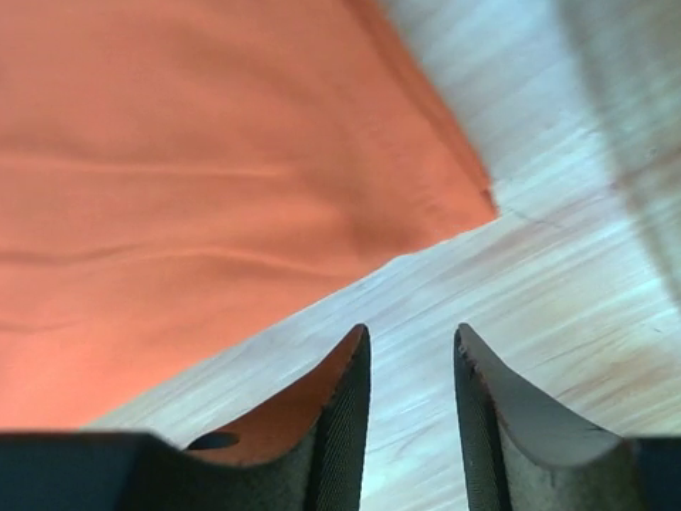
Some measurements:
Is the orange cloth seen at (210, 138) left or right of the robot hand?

left

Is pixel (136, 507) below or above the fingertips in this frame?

below

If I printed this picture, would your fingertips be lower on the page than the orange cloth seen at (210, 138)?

yes

